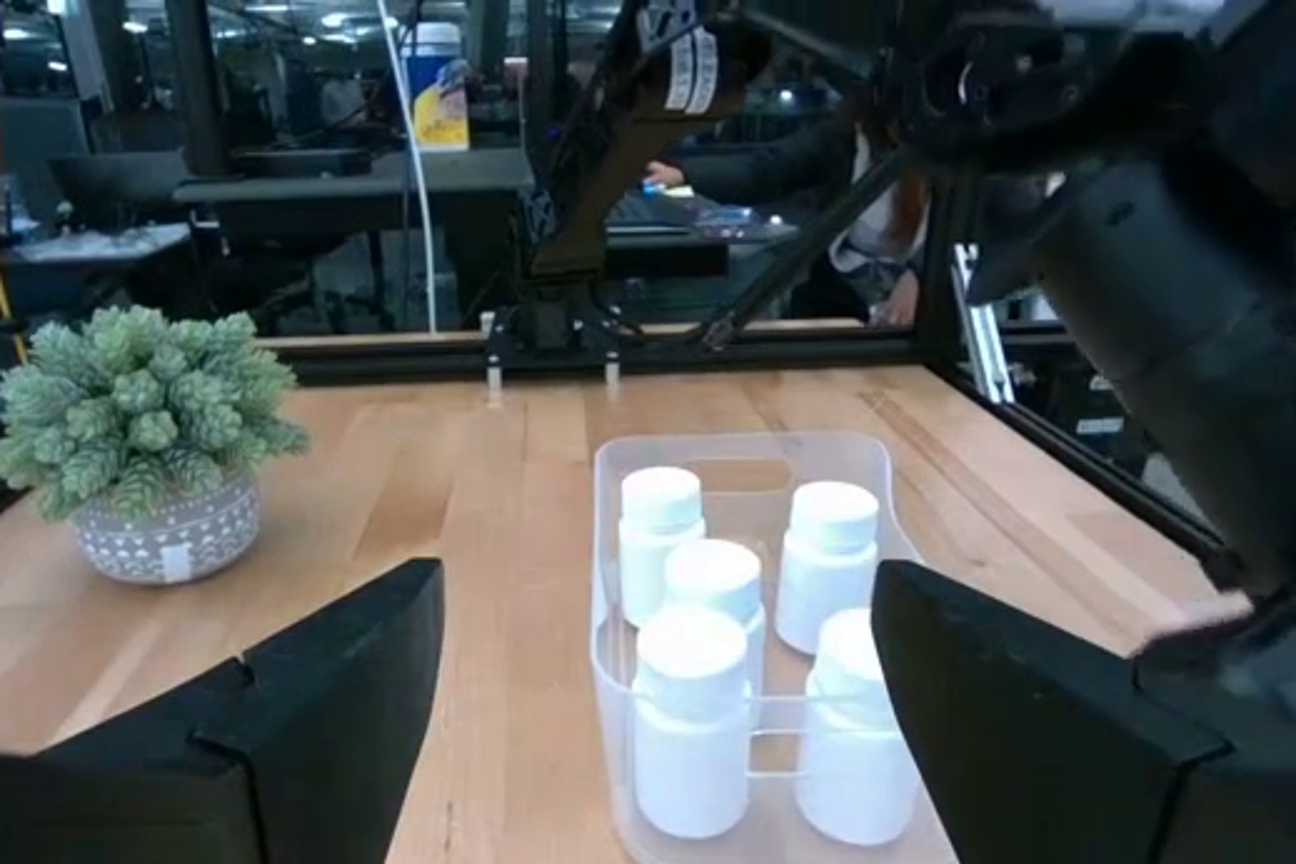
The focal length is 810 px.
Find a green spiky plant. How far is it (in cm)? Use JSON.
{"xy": [143, 395], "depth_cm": 38.2}
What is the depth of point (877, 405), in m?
0.681
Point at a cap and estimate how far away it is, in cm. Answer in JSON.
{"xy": [830, 508], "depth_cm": 35.4}
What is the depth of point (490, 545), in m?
0.477
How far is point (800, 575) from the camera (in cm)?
36.3
